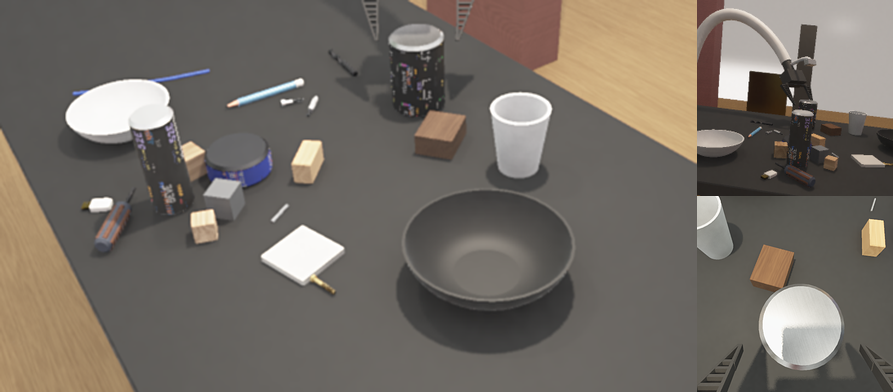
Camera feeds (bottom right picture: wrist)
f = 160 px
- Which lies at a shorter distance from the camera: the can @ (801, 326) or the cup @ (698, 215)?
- the can
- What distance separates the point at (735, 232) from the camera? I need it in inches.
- 11.5 inches
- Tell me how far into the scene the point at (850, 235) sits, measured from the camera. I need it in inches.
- 11.9 inches
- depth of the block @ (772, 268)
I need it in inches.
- 9.4 inches
